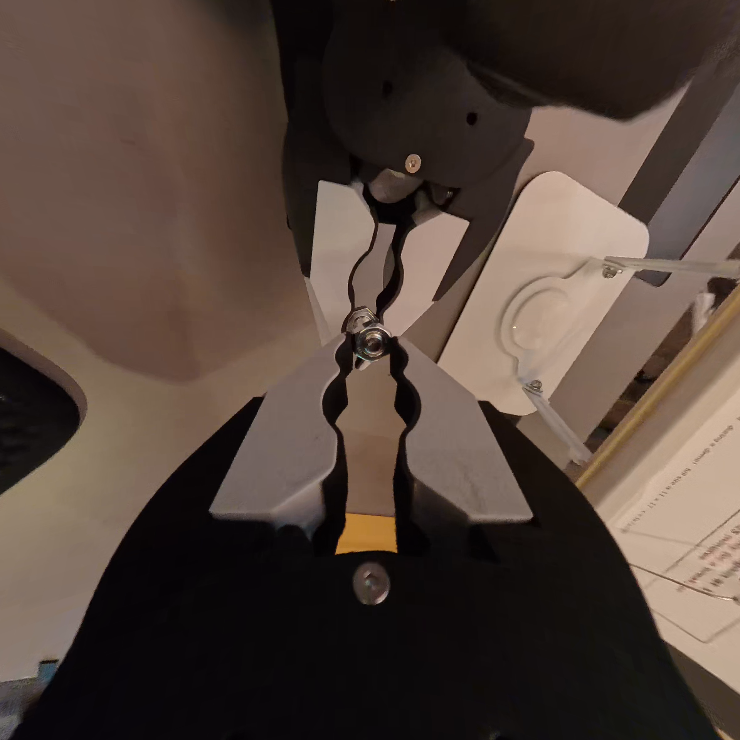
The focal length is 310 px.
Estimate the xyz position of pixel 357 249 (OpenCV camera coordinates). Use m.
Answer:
(-0.005, -0.053, 0.137)

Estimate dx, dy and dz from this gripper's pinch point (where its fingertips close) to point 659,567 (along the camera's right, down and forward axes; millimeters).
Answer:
(172, 132, 32)

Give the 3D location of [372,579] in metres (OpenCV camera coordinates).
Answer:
(0.000, 0.035, 0.052)

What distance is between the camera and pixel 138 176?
7.74 inches

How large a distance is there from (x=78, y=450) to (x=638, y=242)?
55.7cm

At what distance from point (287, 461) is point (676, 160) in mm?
415

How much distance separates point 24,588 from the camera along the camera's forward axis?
0.329 meters

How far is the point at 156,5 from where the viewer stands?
0.166 metres

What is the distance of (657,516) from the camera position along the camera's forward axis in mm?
179

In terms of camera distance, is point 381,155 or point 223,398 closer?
point 381,155

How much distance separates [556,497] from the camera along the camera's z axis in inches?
2.65

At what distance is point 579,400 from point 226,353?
1.380ft

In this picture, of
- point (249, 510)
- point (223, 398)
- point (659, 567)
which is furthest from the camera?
point (223, 398)

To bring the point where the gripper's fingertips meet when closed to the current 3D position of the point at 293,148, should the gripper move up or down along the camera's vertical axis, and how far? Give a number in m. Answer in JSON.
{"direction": "up", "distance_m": 0.065}

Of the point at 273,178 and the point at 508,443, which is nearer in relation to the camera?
the point at 508,443

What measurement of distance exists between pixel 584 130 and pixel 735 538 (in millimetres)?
294

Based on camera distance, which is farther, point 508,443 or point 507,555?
point 508,443

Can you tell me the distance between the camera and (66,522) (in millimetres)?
304

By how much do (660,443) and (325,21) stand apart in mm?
281

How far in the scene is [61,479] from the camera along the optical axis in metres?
0.281

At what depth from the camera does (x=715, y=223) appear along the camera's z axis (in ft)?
1.053

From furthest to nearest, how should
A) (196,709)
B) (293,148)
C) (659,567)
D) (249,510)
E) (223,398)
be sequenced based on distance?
1. (223,398)
2. (659,567)
3. (293,148)
4. (249,510)
5. (196,709)

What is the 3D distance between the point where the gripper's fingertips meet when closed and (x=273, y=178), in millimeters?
149

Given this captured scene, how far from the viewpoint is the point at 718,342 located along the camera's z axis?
156mm

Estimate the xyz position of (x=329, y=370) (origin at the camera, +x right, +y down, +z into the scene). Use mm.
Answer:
(-14, 0, 107)

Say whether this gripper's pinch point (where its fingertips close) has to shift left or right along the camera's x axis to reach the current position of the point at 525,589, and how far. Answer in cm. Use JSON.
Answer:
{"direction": "right", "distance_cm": 2.4}
